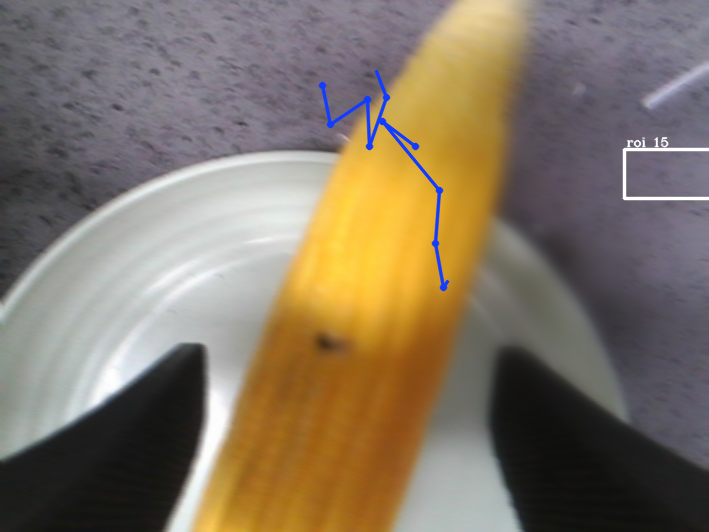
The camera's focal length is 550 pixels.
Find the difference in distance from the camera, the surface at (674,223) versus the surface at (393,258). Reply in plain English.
The surface at (674,223) is farther by 63 mm.
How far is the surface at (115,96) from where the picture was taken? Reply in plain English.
It's roughly 190 mm from the lens.
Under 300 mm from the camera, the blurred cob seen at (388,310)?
yes
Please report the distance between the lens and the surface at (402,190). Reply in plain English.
I'd say 140 mm.
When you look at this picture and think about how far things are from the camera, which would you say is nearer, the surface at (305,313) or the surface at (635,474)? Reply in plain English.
the surface at (635,474)
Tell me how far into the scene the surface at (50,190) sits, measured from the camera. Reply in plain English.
Somewhere near 187 mm.
